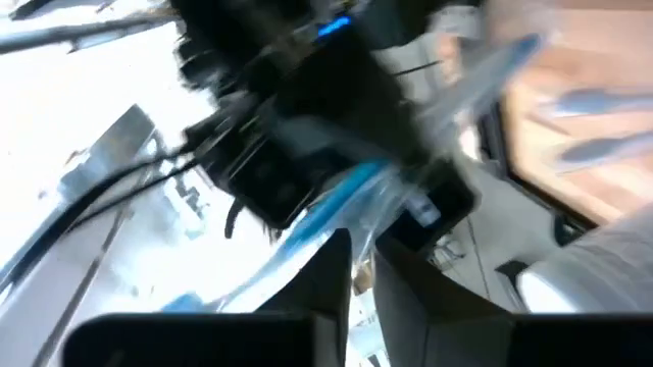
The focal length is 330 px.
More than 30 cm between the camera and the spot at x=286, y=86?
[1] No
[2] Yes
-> 1
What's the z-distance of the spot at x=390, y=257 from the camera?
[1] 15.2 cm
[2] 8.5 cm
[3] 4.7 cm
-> 2
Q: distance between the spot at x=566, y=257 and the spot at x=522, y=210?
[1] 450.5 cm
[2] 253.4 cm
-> 2
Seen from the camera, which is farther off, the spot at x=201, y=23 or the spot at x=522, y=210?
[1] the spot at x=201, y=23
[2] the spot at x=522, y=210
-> 2
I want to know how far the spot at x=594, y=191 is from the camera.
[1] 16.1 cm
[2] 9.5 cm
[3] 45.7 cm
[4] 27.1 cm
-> 3
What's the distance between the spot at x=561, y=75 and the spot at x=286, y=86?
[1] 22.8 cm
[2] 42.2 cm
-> 2
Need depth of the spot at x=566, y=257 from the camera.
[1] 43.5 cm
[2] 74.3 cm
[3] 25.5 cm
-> 3
